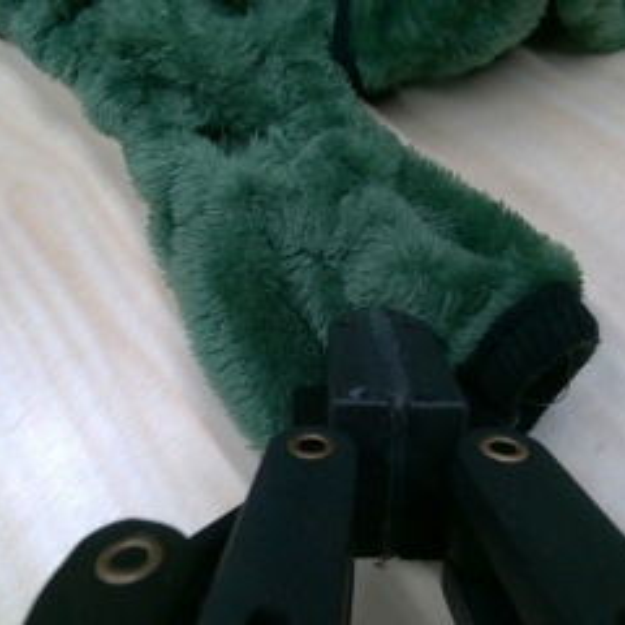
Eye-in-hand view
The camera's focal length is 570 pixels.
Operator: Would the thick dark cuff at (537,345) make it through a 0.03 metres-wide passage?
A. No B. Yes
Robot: B. Yes
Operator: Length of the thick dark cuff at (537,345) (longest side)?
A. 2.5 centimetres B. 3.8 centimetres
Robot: A. 2.5 centimetres
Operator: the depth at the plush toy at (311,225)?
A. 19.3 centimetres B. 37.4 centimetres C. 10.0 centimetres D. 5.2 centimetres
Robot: C. 10.0 centimetres
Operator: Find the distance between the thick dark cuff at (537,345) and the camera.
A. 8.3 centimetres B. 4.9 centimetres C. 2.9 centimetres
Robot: A. 8.3 centimetres
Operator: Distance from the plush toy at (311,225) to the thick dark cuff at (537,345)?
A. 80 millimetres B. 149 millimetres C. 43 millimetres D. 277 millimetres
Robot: C. 43 millimetres
